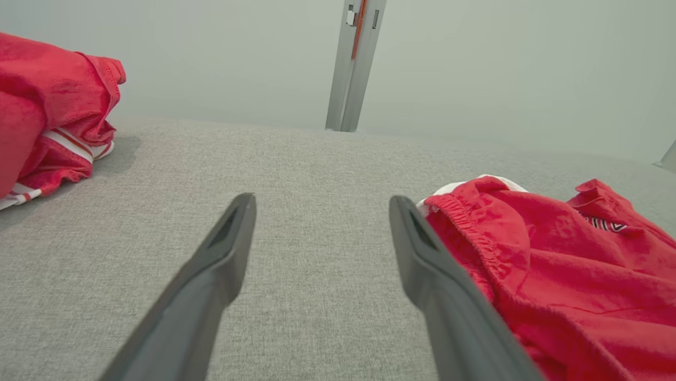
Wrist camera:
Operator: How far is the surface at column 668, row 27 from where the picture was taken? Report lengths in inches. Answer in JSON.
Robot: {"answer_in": 30.2}
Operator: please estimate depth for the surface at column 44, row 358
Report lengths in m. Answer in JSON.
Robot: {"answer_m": 0.156}
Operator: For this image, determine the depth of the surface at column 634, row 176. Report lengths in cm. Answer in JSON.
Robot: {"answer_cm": 51.6}
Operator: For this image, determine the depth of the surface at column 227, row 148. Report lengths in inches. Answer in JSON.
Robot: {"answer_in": 14.0}
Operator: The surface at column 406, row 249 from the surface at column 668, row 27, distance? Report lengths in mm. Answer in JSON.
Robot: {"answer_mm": 1071}
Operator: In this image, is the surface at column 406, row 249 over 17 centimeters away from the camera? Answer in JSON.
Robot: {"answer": false}
